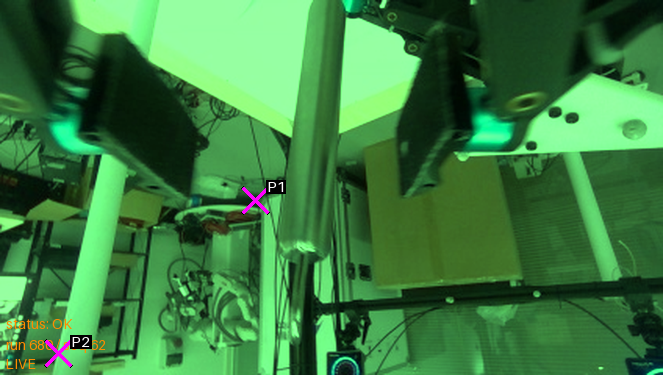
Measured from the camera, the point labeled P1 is 3.1 m away.
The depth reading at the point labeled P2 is 0.2 m.
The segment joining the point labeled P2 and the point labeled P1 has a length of 2.9 m.
